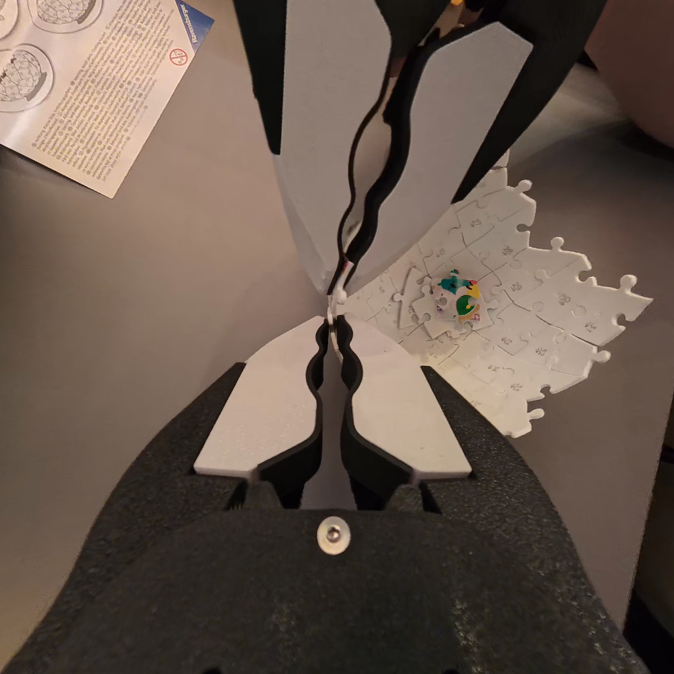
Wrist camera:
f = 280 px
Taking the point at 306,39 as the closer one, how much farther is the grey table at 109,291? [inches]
4.5 in

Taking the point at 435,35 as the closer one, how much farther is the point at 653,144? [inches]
5.2 in

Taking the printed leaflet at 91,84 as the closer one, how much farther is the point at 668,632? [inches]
4.0 in

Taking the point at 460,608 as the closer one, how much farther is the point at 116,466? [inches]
5.3 in

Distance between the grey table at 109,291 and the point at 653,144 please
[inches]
16.3 in

